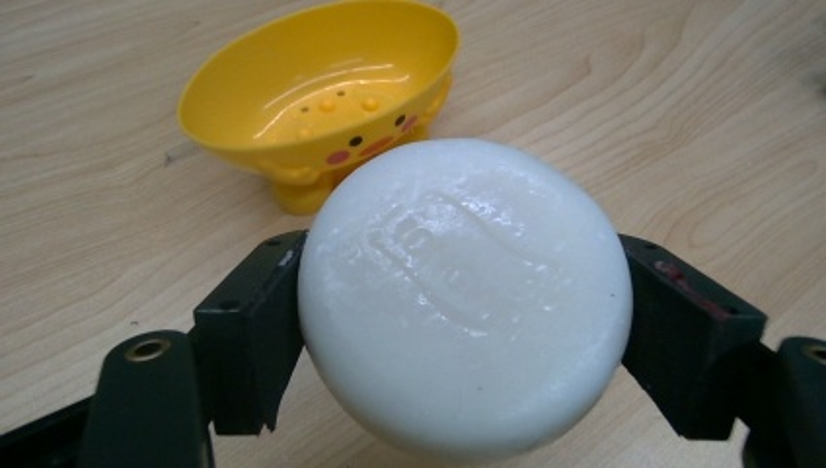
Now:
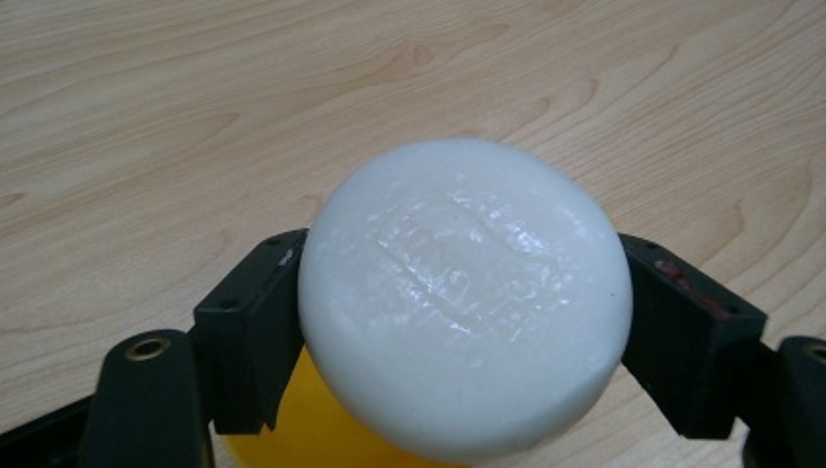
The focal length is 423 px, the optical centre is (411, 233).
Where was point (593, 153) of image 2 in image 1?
[475, 32]
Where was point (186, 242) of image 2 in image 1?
[160, 99]
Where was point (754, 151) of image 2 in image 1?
[602, 26]
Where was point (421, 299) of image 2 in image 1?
moved
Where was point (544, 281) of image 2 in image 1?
moved
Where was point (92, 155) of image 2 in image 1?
[85, 50]
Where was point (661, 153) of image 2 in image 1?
[529, 30]
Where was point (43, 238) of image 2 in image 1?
[49, 101]
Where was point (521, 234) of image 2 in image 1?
moved
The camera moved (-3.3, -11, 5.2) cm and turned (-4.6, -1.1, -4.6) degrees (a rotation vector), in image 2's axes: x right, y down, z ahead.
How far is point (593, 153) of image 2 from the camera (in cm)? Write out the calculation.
Same point in image 1: (475, 32)
Lens distortion: small
Corrected for the turn = (475, 32) rotated by (4.6, 1.1, 4.6) degrees = (504, -6)
Parallax in y = -6 − 153 = -159 px
Pixels from centre = -6 − 233 = -239 px
Depth = (focal length × move down − pixels from centre × move ahead) ÷ parallax = (423 × (-11) − (-239) × 5.2) ÷ (-159) = (-4653 − (-1242.8)) ÷ (-159) = -3410.2 ÷ (-159) = 21.4 cm
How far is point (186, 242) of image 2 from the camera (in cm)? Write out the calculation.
Same point in image 1: (160, 99)
Lens distortion: small
Corrected for the turn = (160, 99) rotated by (4.6, 1.1, 4.6) degrees = (176, 42)
Parallax in y = 42 − 242 = -200 px
Pixels from centre = 42 − 233 = -191 px
Depth = (focal length × move down − pixels from centre × move ahead) ÷ parallax = (423 × (-11) − (-191) × 5.2) ÷ (-200) = (-4653 − (-993.2)) ÷ (-200) = -3659.8 ÷ (-200) = 18.3 cm
